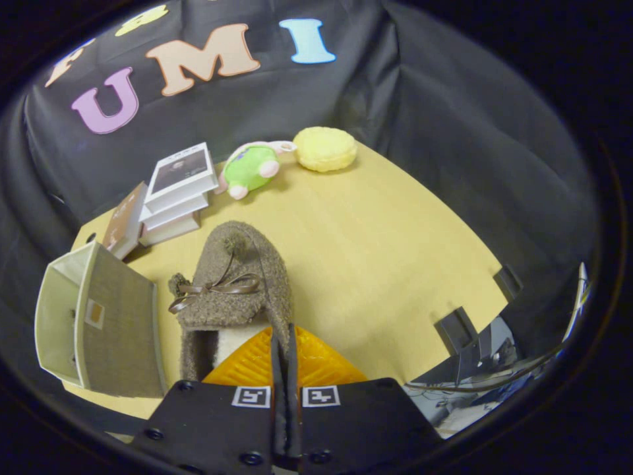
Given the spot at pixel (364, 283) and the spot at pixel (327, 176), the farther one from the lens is the spot at pixel (327, 176).
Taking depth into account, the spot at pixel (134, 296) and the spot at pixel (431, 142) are 111.3 cm apart.
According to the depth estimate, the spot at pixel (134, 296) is 25.2 cm from the camera.
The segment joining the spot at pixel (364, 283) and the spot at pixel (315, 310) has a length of 9.4 cm.
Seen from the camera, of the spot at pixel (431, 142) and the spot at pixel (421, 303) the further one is the spot at pixel (431, 142).
